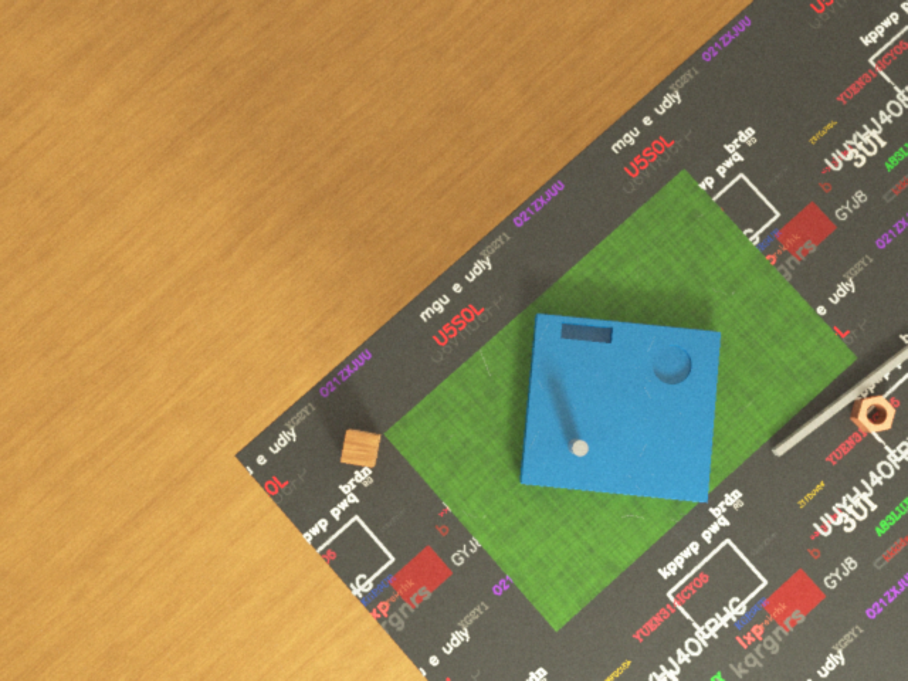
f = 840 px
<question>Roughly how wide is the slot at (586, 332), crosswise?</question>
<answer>around 1.9 centimeters</answer>
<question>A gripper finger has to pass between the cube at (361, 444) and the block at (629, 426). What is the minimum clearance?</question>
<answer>around 16.9 centimeters</answer>
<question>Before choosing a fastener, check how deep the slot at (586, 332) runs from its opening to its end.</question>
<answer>around 1.4 centimeters</answer>
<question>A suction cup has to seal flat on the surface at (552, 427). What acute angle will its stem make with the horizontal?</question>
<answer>around 90 deg</answer>
